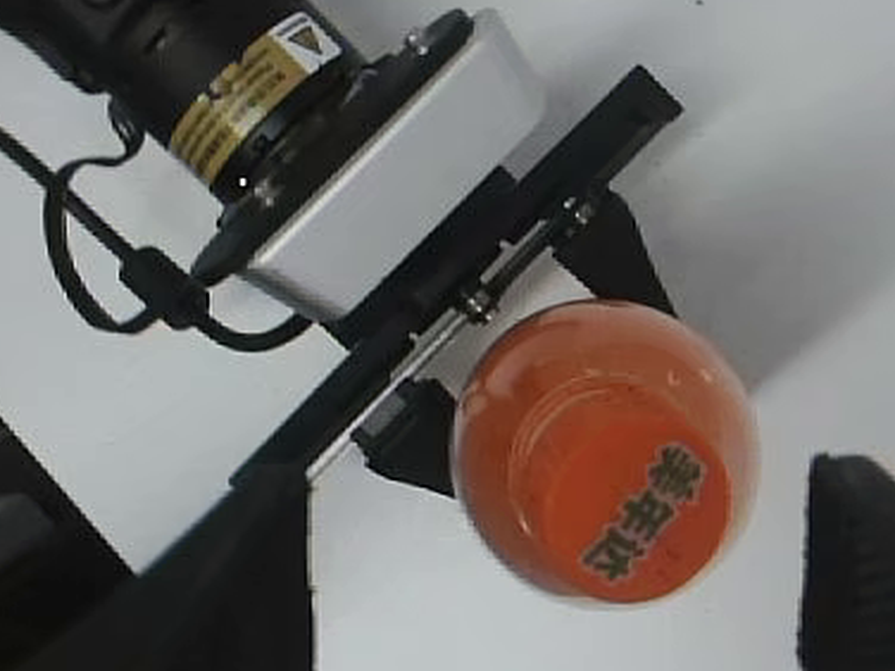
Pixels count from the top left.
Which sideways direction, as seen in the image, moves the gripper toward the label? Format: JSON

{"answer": "left"}

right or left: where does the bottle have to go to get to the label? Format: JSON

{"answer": "left"}

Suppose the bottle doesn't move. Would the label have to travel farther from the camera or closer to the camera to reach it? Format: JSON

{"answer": "closer"}

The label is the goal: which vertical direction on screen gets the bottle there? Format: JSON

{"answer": "up"}

